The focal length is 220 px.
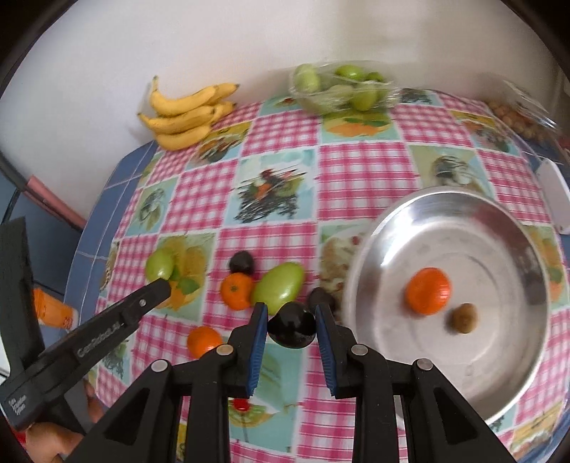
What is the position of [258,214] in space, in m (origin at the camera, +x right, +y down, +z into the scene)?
(-0.037, -0.044, 0.259)

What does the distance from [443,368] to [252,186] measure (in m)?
0.303

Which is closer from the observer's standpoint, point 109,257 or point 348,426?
point 348,426

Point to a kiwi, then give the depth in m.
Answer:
(463, 318), 0.134 m

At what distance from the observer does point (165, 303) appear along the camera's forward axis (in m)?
0.246

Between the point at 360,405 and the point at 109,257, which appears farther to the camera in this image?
the point at 109,257

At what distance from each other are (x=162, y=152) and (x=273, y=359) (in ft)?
1.688

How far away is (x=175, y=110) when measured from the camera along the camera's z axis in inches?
13.12

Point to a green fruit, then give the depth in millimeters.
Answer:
(160, 264), 239 millimeters

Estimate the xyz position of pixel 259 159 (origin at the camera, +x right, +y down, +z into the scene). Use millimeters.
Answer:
(-43, -134, 298)

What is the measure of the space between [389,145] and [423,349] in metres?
0.247

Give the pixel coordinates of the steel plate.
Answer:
[499, 228]

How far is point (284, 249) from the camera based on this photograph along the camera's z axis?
0.230 meters

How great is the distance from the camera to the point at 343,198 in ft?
0.772

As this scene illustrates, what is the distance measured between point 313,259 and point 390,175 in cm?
13.8

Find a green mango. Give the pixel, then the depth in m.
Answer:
(279,286), 0.183 m

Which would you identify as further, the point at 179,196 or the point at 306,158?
the point at 179,196

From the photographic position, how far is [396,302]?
0.577 ft

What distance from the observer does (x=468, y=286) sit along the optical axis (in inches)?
6.26

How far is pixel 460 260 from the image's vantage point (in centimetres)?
17.0

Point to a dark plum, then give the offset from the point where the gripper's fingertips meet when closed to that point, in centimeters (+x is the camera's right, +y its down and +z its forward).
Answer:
[291,325], offset (0.0, 0.2, -1.9)

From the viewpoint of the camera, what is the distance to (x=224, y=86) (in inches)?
13.35
